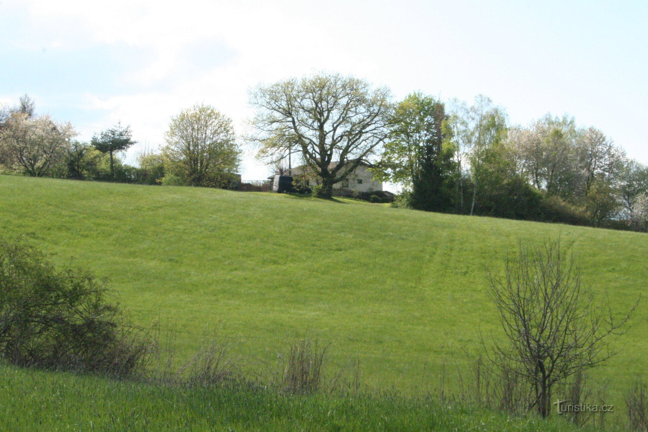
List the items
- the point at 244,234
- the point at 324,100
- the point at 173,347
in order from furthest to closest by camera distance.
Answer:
1. the point at 324,100
2. the point at 244,234
3. the point at 173,347

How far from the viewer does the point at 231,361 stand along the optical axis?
33.2 feet

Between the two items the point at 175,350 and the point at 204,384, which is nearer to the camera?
the point at 204,384

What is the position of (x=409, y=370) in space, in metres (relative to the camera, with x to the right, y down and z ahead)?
(2.48, 4.50, 14.23)

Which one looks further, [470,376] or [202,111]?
[202,111]

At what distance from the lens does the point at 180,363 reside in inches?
497

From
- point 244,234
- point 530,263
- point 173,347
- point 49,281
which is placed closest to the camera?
point 49,281

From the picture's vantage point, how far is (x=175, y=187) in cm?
4037

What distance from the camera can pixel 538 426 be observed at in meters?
5.65

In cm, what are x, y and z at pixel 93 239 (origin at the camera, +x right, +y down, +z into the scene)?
(-1201, 121, 2521)

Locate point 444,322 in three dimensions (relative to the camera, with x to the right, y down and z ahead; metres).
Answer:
(4.77, 4.23, 19.37)

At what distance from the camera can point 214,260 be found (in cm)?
2453

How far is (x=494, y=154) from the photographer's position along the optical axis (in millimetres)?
54987

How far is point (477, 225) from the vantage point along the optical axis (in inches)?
1339

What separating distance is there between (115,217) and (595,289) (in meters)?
26.2

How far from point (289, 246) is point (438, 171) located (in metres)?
35.6

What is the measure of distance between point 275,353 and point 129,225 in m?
17.4

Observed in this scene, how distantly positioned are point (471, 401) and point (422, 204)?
5046cm

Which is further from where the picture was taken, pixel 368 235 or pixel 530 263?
pixel 368 235

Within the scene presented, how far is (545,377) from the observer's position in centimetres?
764

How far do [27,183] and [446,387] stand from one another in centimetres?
3180

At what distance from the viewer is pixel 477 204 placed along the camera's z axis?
186ft

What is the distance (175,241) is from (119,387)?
20507 mm
